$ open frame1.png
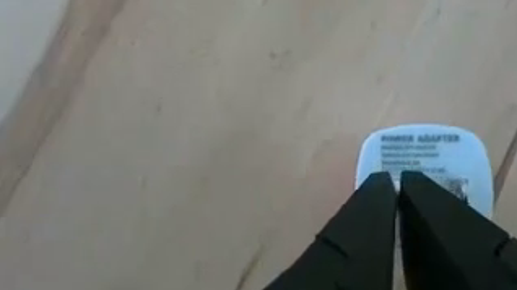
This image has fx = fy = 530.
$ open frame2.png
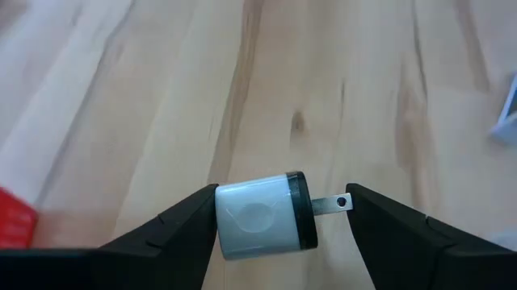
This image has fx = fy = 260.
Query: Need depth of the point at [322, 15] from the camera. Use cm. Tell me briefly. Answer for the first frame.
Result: Its depth is about 15.2 centimetres.
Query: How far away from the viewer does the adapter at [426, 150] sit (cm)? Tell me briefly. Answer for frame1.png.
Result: 11.8 centimetres.
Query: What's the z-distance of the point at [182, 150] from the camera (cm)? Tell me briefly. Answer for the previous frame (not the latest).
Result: Its depth is about 14.9 centimetres.
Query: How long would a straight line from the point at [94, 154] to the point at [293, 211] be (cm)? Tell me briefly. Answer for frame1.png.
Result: 5.5 centimetres
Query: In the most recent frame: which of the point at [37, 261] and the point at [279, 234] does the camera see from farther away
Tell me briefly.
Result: The point at [279, 234] sits farther back.
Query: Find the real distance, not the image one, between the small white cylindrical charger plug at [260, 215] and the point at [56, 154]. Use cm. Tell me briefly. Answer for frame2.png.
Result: Approximately 14.2 centimetres.
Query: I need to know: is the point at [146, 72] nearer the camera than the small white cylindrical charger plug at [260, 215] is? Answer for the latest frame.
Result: No.
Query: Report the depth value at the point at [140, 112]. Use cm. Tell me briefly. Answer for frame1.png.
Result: It's about 15.0 centimetres away.
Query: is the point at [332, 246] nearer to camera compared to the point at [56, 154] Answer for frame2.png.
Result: Yes.
